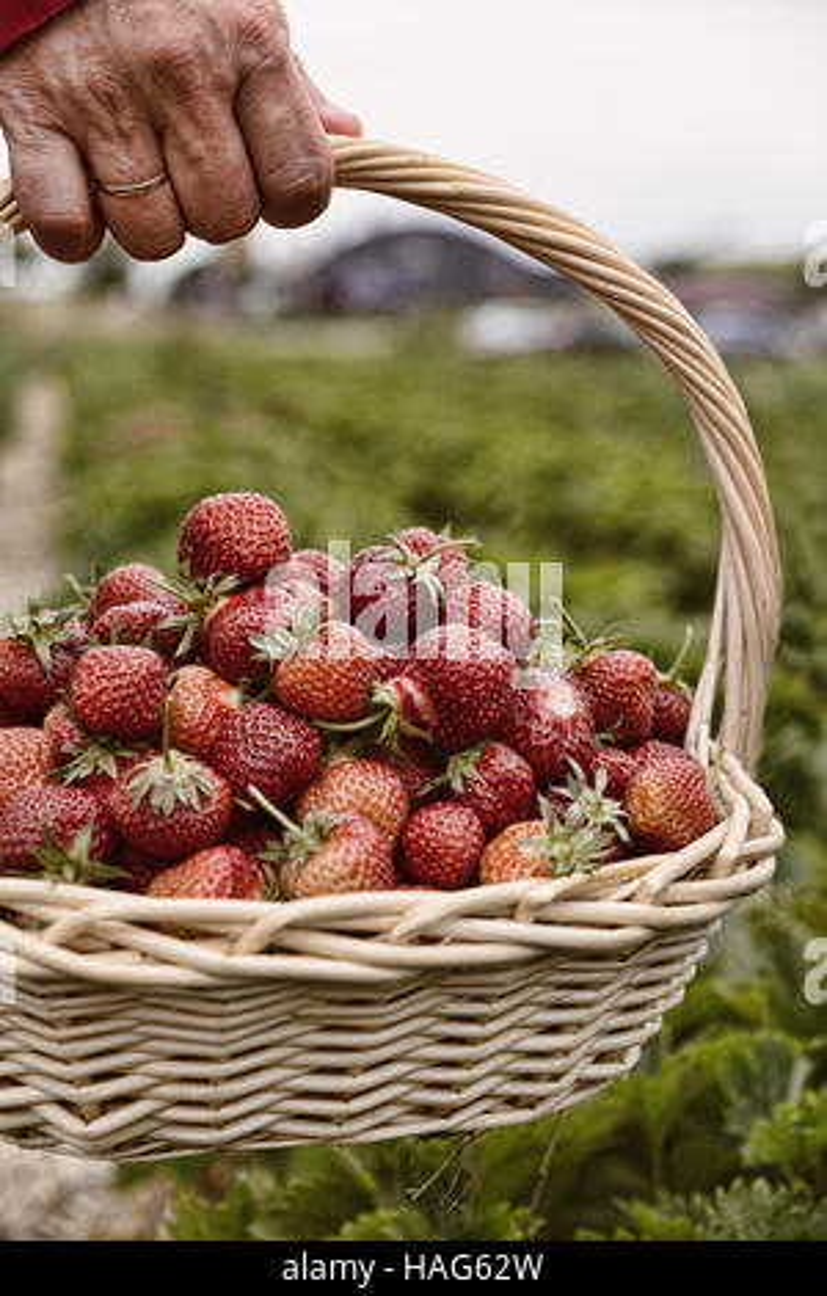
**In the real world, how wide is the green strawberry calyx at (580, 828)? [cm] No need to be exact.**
3 centimeters.

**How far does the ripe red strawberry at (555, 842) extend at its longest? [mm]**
36 millimeters.

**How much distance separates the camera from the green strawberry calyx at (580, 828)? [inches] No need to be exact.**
21 inches.

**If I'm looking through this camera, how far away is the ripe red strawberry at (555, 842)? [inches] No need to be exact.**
20 inches.

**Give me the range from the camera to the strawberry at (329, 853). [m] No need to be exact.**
0.49 meters.

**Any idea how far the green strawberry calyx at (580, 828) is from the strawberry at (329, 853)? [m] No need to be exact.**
0.07 meters.

